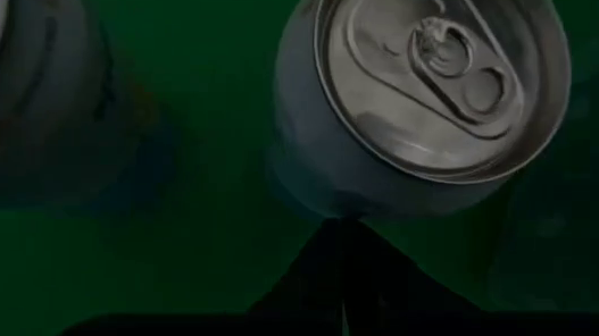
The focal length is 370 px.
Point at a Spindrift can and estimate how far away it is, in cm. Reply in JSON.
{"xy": [424, 70], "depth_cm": 8.0}
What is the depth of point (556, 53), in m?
0.087
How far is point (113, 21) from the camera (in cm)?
18.9
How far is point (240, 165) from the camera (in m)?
0.188
